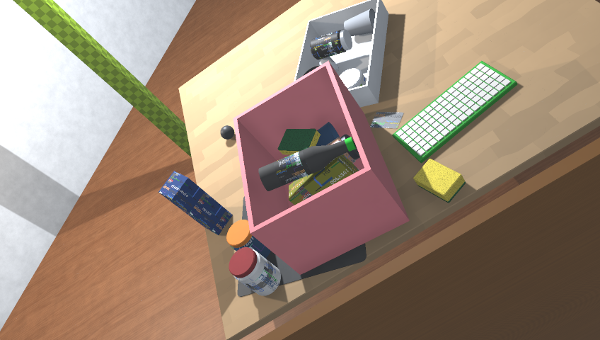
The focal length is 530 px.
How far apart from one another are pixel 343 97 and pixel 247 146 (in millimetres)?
295

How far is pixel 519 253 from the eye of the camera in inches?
29.57

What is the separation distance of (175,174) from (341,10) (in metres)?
0.76

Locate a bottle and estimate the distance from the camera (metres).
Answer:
(302, 163), 1.229 metres

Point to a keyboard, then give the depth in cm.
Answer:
[453, 110], 133.4 cm

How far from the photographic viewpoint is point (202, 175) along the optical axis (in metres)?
1.75

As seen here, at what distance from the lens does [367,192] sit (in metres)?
1.14

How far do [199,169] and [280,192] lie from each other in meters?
0.43

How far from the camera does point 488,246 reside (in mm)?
717

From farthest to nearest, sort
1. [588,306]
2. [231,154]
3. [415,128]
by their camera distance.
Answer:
[231,154]
[415,128]
[588,306]

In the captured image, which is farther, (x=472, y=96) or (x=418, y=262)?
(x=472, y=96)

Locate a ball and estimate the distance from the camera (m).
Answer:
(227, 132), 1.745 m

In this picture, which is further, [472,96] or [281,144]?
[281,144]

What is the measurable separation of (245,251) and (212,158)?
565 mm

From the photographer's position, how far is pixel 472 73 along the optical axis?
1371mm

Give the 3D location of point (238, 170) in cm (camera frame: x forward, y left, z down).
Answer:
(166.6, 19.4, 0.1)

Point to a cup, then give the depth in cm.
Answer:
(361, 23), 166.0 cm

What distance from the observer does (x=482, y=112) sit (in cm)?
130.3

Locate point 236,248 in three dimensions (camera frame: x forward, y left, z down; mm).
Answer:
(1352, 161, 200)

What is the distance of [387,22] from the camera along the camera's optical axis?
1.69m

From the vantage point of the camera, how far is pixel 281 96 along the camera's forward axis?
1406 millimetres
